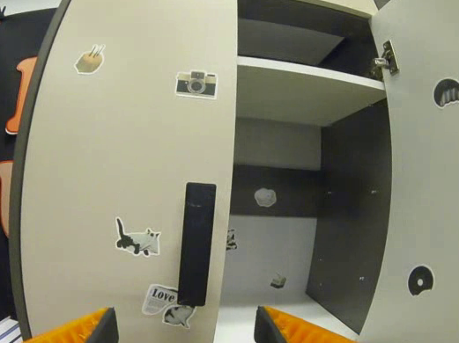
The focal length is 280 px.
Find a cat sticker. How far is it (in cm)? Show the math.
Position in the image: (133, 242)
Edge pixels: (117, 233), (158, 247)
Apparent size = √((158 - 117)² + (247 - 233)²) = 43 px
Actual size ≈ 5.1 cm
Distance from the camera = focal length × actual size / apparent size = 280 × 5.1 / 43 = 33.2 cm
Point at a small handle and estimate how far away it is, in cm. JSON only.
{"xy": [200, 191], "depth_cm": 28.1}
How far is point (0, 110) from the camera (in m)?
0.778
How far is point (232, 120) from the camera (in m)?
0.319
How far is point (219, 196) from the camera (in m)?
0.313
